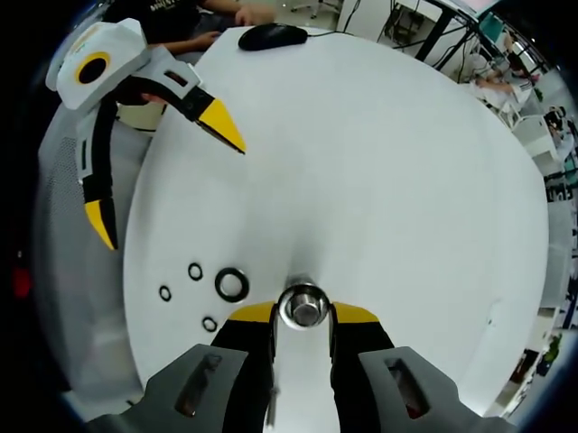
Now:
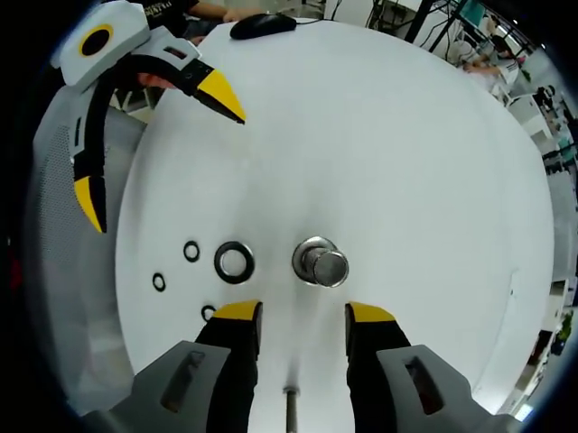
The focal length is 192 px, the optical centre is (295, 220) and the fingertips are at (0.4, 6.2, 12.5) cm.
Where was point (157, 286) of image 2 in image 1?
[163, 297]
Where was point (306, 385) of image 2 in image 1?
[287, 386]
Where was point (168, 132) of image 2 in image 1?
[172, 153]
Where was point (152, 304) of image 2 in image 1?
[158, 312]
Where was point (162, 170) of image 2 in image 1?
[167, 191]
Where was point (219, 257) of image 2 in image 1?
[218, 279]
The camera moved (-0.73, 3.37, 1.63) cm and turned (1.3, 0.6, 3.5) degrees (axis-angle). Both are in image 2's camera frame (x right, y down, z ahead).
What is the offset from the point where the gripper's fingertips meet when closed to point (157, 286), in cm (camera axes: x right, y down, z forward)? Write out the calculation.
In image 1: (163, 297)
Lens distortion: too large to triangulate
Depth by eye ≈ 14.8 cm
Right of the camera ≈ -13.9 cm
Down from the camera ≈ 6.6 cm
Offset = (right, down, depth) - fingertips = (-13.9, 6.6, 14.8) - (0.4, 6.2, 12.5) = (-14.3, 0.4, 2.3) cm
If I closed now, would that point be between the fingertips? no
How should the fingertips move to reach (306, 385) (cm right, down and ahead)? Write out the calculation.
In image 1: (287, 386)
Lens distortion: too large to triangulate
Depth by eye ≈ 13.6 cm
Right of the camera ≈ 1.1 cm
Down from the camera ≈ 16.1 cm
Offset = (right, down, depth) - fingertips = (1.1, 16.1, 13.6) - (0.4, 6.2, 12.5) = (0.7, 9.9, 1.1) cm
If I closed now, would that point be between the fingertips? no
